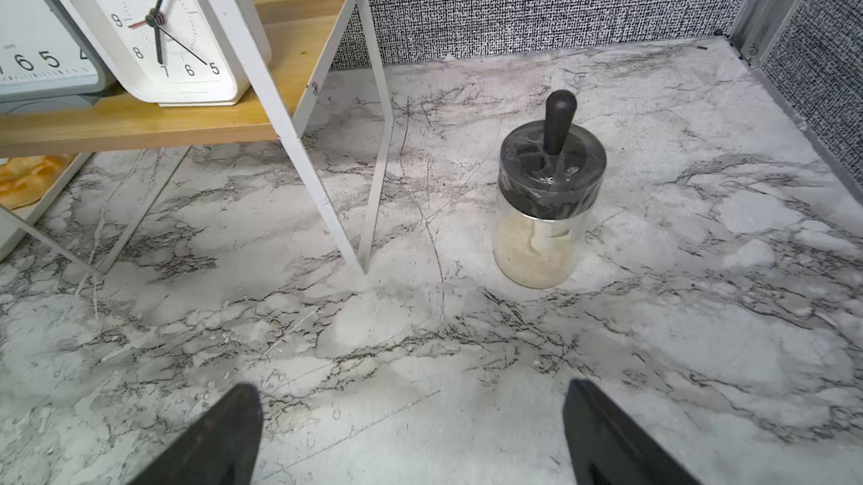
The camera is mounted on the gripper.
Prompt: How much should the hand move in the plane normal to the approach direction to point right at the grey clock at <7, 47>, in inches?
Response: The sideways and vertical offset from the gripper's axis to the grey clock at <7, 47> is 10.5 in left and 2.8 in up.

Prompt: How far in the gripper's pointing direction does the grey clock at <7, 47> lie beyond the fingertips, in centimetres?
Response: 18.3 cm in the pointing direction.

